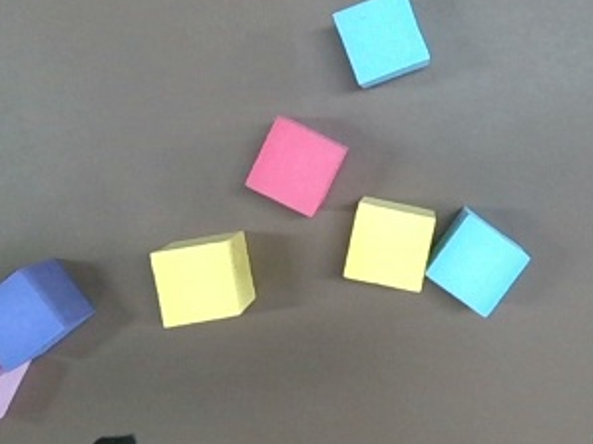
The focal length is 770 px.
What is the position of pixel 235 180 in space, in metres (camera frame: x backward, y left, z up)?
(-0.675, 0.050, 0.037)

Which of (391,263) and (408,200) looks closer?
(391,263)

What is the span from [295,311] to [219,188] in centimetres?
12.4

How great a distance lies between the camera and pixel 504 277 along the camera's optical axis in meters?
0.592

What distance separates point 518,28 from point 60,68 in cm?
39.1

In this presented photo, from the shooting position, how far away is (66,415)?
725 millimetres

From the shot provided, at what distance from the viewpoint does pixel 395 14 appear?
57.6 centimetres

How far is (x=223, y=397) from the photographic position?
0.700 meters

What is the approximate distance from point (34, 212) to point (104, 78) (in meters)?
0.131

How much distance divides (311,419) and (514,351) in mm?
186

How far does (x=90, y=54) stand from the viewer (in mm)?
682

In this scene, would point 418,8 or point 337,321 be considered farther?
point 337,321

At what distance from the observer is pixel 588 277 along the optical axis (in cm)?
63.3

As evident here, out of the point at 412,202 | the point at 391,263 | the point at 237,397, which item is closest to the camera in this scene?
the point at 391,263

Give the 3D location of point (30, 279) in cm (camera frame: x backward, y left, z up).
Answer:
(-65.2, 20.6, -4.4)

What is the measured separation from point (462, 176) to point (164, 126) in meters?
0.258

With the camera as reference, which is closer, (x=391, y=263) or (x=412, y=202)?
(x=391, y=263)

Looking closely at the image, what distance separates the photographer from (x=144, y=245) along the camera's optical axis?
2.282 feet

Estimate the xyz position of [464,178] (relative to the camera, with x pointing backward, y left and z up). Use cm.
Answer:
(-64.1, -14.3, 3.7)

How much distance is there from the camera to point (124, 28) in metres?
0.674

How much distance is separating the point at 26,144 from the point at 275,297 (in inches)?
9.89

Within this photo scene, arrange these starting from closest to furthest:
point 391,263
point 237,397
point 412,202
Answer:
point 391,263, point 412,202, point 237,397

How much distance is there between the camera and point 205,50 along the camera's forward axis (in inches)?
26.17
